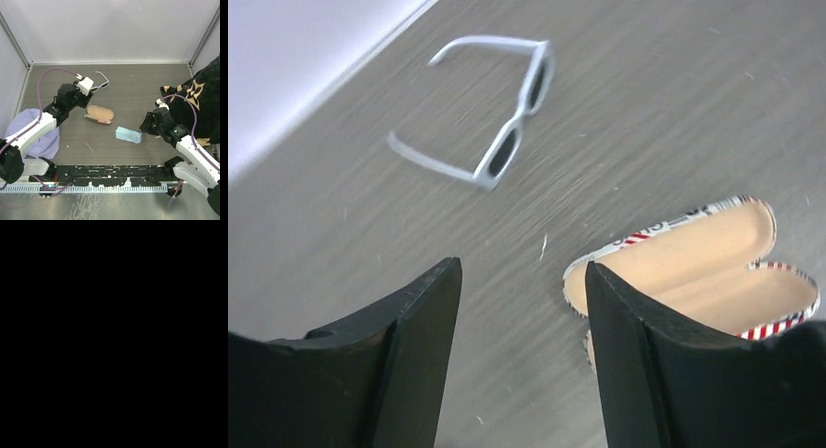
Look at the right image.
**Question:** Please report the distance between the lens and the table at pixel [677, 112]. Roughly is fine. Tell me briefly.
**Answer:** Somewhere near 328 millimetres.

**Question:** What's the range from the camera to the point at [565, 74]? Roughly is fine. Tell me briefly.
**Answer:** 369 millimetres from the camera.

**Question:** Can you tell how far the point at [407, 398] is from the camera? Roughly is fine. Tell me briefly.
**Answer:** About 85 millimetres.

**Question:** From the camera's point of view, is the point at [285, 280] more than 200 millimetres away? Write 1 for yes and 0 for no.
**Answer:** 1

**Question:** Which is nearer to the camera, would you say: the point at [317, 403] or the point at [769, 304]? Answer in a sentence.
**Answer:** The point at [317, 403] is nearer the lens.

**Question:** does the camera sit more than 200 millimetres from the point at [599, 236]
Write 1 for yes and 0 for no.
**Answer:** 1

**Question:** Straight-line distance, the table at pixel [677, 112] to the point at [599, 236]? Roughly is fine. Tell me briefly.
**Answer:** Around 132 millimetres.

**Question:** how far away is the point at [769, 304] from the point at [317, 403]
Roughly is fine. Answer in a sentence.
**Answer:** They're about 308 millimetres apart.

